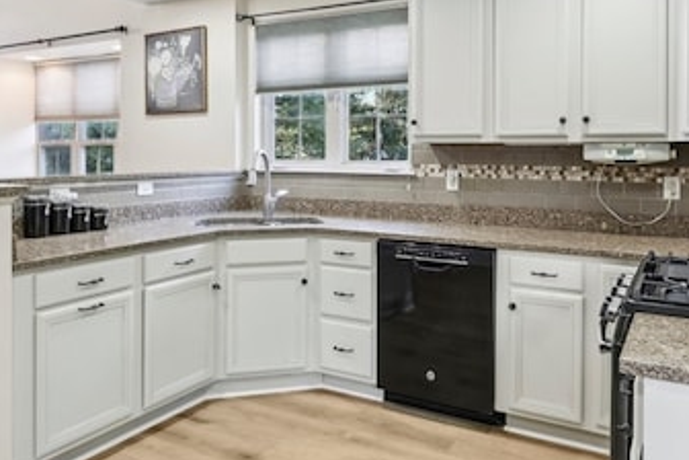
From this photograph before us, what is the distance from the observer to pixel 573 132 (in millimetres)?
3013

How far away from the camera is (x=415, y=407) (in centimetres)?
324

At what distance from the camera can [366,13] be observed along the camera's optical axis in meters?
3.81

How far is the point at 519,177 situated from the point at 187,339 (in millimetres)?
1920

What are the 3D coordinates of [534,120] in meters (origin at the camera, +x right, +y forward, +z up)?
(0.94, 3.10, 0.55)

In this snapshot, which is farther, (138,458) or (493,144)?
(493,144)

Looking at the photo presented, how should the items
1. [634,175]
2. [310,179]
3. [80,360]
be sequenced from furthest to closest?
[310,179], [634,175], [80,360]

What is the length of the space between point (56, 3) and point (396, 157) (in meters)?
3.30

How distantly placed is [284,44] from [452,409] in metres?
2.48

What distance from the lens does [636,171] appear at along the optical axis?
10.2 feet

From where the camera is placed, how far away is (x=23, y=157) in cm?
584

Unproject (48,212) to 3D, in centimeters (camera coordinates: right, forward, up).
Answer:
(-140, 298, 9)

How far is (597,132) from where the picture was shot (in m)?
2.95

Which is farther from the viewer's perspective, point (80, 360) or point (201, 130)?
point (201, 130)

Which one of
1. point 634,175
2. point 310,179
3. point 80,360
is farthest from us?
point 310,179

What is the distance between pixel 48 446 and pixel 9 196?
3.27 ft

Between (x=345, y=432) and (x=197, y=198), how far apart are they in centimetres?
176

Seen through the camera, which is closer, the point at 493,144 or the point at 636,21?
the point at 636,21

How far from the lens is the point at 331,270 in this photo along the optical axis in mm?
3370

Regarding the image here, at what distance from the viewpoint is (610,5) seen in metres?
2.83

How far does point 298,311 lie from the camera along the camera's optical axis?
11.2 feet

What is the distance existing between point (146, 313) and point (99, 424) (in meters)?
0.48

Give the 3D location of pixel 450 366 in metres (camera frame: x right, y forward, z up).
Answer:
(0.50, 3.08, -0.63)
